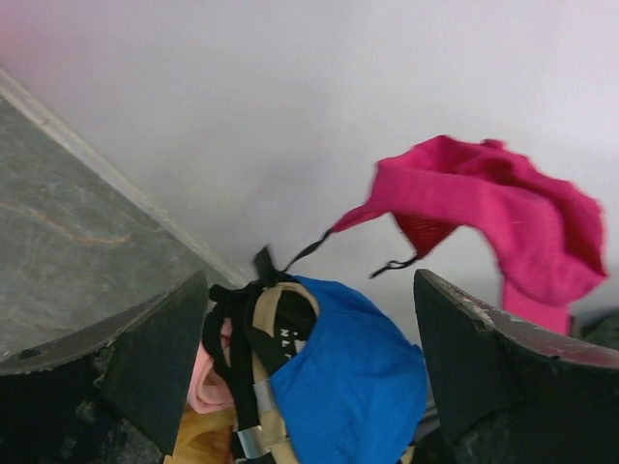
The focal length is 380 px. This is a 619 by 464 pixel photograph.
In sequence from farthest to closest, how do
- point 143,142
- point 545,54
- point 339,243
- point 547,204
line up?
point 339,243 → point 143,142 → point 545,54 → point 547,204

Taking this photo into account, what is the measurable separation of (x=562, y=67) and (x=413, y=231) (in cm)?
35.8

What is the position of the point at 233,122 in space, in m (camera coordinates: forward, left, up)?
(0.493, 0.107, 0.143)

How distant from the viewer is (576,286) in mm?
231

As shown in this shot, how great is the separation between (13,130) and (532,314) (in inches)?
22.70

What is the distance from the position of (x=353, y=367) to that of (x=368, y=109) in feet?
1.065

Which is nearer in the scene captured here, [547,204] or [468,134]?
[547,204]

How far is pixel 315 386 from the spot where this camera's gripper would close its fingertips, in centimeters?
14.9

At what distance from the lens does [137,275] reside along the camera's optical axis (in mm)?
492

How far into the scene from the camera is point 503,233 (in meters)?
0.191

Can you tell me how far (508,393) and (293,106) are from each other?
1.476ft

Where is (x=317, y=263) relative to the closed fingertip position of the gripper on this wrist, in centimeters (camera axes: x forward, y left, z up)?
(47.2, -0.6, -3.3)

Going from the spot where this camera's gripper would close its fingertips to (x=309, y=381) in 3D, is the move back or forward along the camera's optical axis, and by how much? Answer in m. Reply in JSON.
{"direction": "forward", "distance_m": 0.119}

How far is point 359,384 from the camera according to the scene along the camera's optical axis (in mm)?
277

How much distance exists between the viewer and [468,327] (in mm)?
96

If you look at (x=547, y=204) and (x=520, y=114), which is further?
(x=520, y=114)

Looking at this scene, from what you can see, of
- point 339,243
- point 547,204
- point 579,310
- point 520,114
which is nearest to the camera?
point 547,204

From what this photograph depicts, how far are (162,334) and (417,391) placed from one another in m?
0.262

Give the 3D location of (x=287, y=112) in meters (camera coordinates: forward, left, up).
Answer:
(0.482, 0.036, 0.152)

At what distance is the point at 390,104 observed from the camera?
474 mm

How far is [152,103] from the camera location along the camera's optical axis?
0.485 metres

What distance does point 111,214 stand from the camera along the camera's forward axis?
0.508 metres

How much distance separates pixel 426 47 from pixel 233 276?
439 mm

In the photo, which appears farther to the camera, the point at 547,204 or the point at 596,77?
the point at 596,77

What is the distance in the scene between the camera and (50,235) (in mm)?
424

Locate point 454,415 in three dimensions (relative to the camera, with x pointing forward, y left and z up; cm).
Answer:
(10.7, -4.0, -5.3)

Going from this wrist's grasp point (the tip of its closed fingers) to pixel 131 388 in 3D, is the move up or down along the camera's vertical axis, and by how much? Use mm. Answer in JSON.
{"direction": "down", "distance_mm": 17}
